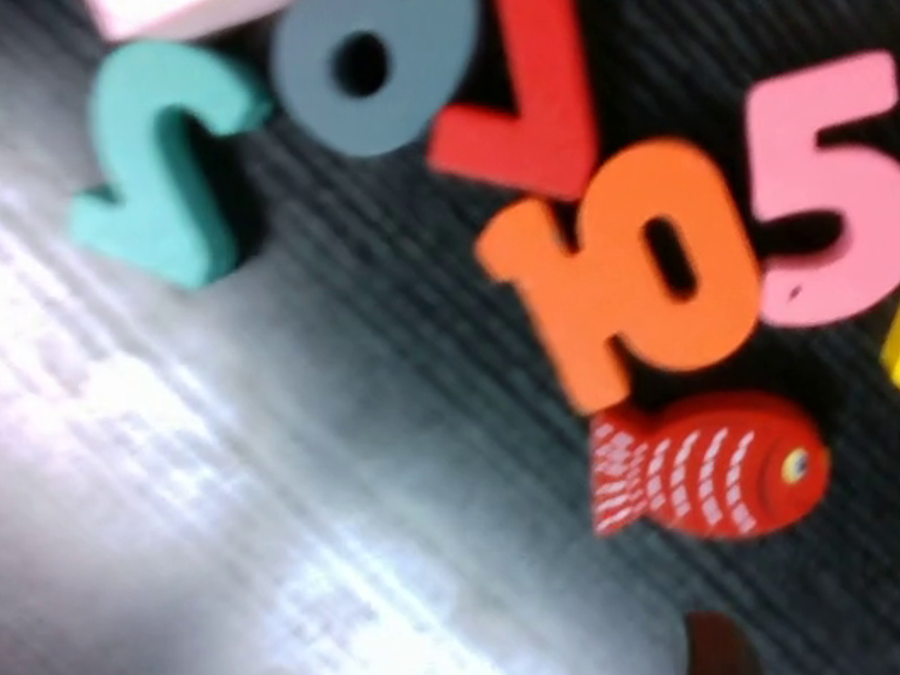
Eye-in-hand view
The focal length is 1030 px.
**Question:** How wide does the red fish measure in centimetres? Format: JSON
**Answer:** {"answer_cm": 2.4}

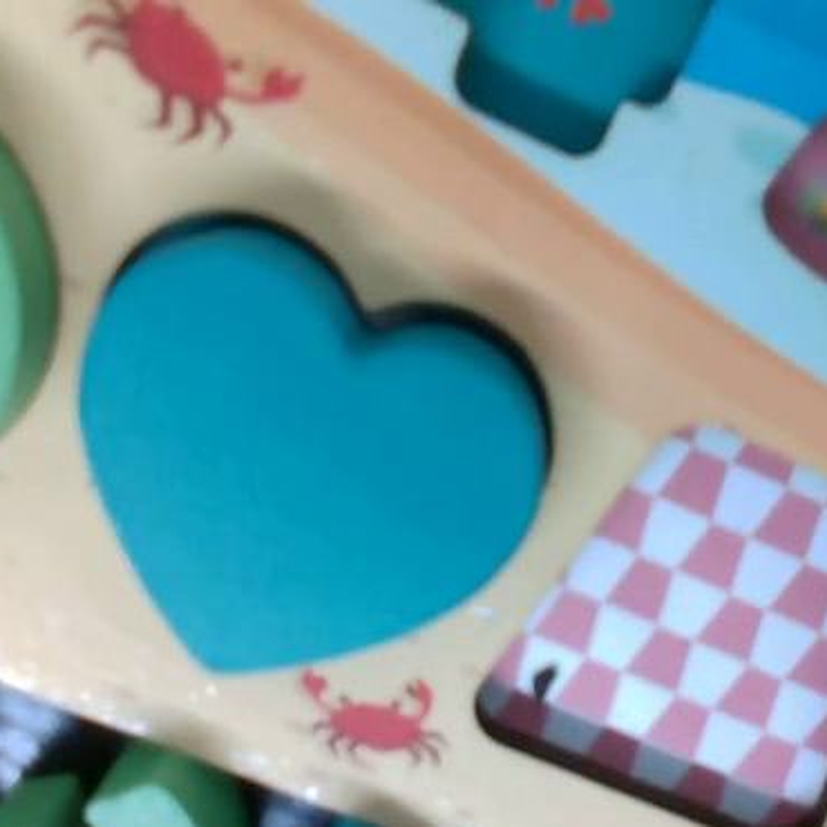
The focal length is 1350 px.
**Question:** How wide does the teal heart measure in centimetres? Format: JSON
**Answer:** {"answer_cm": 3.6}

